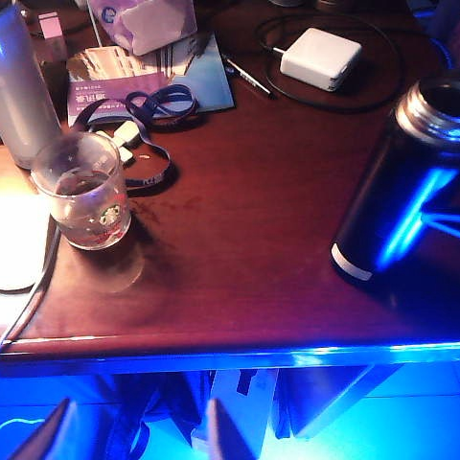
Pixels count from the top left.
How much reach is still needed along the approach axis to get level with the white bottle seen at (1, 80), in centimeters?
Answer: 35.8 cm
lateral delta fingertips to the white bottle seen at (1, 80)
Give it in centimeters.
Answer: 16.4 cm to the left
